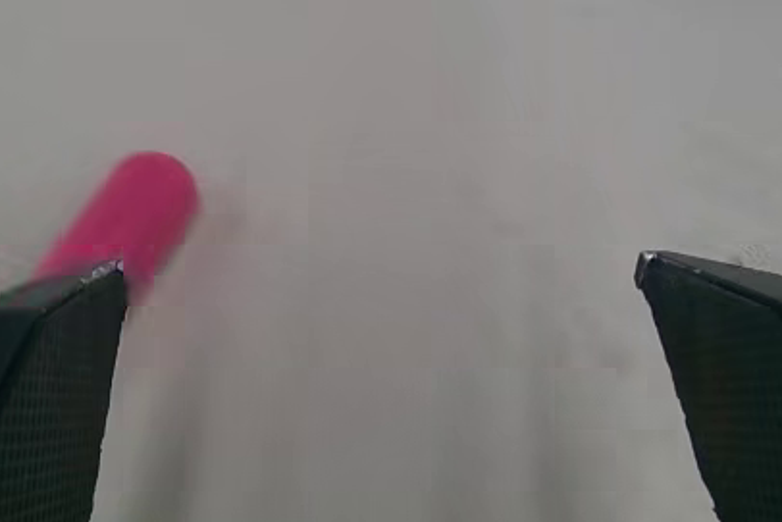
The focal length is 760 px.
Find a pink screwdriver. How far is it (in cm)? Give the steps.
Location: (126, 222)
Edges: (86, 203), (168, 261)
Apparent size = sqrt((168 - 86)^2 + (261 - 203)^2) = 100 px
Actual size: about 2.5 cm
Depth = focal length * actual size / apparent size = 760 * 2.5 / 100 = 19.0 cm
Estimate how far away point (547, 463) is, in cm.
16.7
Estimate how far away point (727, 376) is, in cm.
8.1
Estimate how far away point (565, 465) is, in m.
0.167
